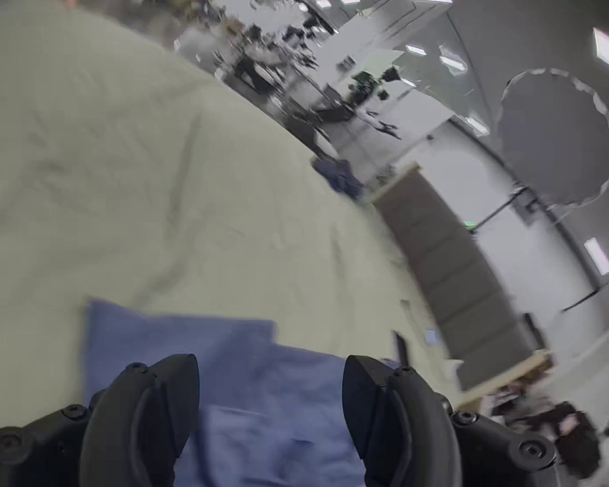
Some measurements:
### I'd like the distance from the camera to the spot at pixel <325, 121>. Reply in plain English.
The camera sees the spot at pixel <325, 121> at a depth of 2588 millimeters.

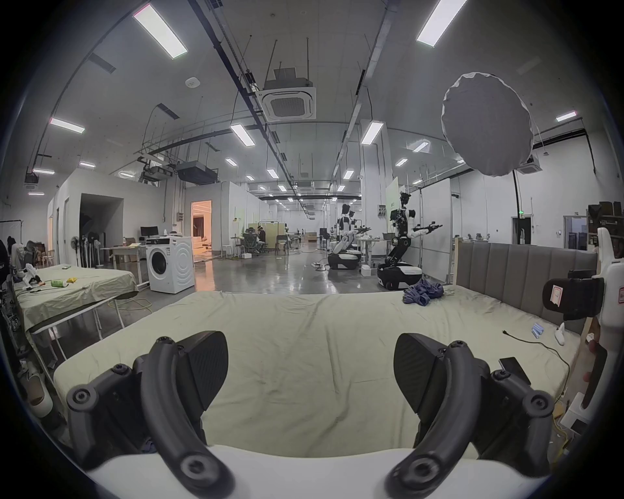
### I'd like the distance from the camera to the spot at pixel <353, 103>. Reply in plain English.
The camera sees the spot at pixel <353, 103> at a depth of 4702 millimeters.

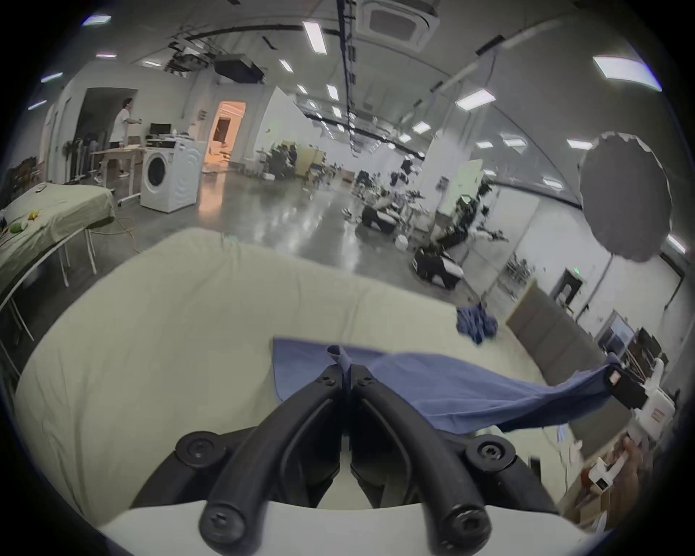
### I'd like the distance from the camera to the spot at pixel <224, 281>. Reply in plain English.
The camera sees the spot at pixel <224, 281> at a depth of 592 millimeters.

